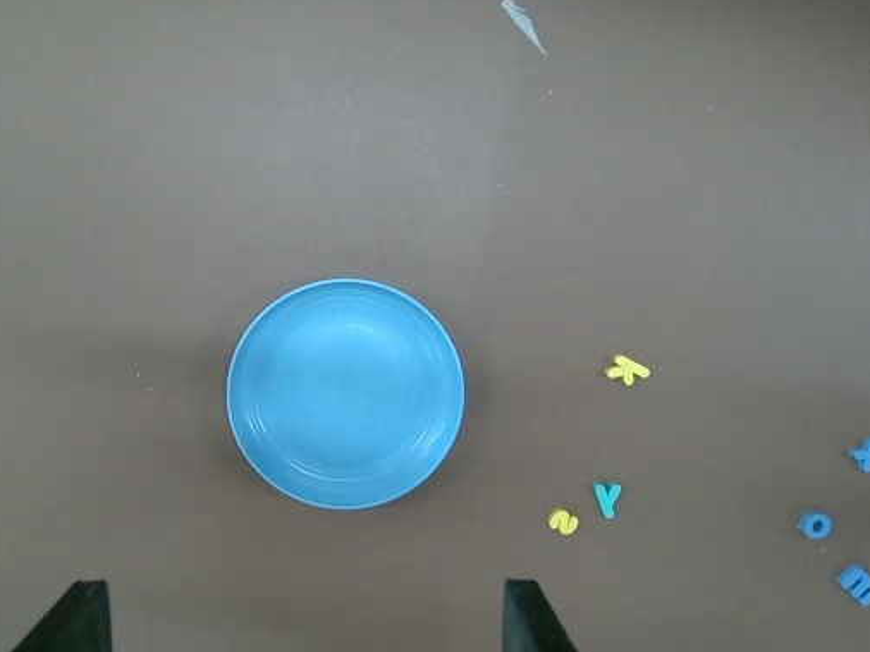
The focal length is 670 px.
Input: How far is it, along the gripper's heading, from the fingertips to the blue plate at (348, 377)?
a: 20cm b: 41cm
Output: b
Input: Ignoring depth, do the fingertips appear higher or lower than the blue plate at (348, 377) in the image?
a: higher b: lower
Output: b
